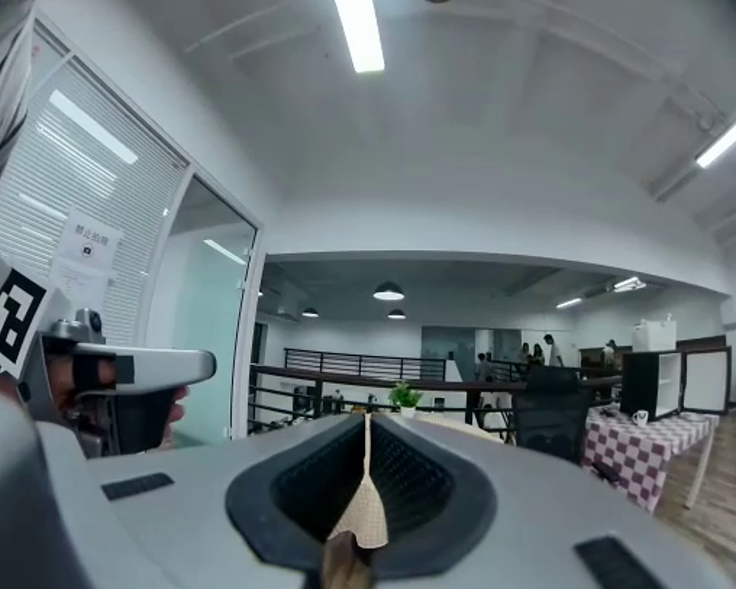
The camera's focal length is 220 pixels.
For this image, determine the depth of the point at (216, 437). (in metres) 1.57 m.
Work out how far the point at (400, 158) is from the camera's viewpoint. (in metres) 2.32 m.
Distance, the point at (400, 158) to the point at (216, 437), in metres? 3.52 m.
